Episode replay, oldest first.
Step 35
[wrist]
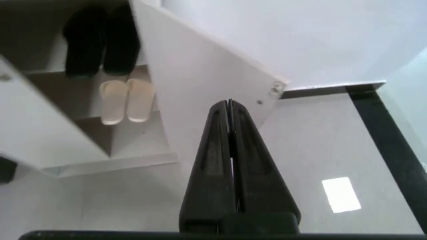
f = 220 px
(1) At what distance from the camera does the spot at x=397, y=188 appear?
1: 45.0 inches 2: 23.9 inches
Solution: 1
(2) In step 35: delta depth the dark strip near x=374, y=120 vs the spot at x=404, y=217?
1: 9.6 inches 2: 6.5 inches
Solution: 1
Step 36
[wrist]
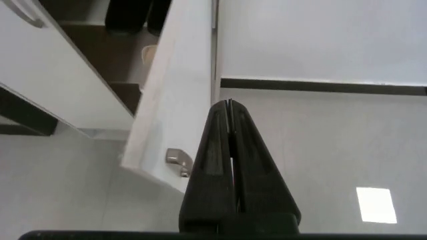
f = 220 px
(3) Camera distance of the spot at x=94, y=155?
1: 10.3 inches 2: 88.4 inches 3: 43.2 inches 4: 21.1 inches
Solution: 3
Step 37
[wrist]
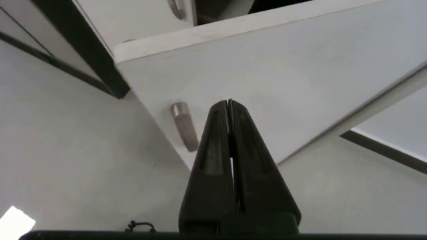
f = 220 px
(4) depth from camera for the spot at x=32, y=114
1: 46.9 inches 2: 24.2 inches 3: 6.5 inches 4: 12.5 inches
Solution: 1
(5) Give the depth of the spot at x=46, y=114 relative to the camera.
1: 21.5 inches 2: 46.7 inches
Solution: 2
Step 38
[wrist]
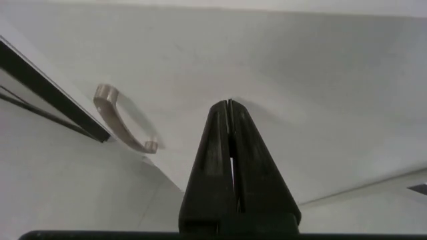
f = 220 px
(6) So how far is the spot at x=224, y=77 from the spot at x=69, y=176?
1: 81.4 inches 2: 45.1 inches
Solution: 2
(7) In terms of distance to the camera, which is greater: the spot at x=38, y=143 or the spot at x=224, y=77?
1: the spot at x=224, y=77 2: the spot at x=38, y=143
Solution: 2
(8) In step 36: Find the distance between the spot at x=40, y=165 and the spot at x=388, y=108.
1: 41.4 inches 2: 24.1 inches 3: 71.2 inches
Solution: 3
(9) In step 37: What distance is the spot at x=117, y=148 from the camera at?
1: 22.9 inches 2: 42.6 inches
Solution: 2
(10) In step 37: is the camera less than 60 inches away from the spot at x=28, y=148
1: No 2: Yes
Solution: 2
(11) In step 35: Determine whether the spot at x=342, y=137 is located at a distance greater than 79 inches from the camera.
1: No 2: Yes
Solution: 1
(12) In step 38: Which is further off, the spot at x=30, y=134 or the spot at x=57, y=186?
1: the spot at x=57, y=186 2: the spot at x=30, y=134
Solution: 2
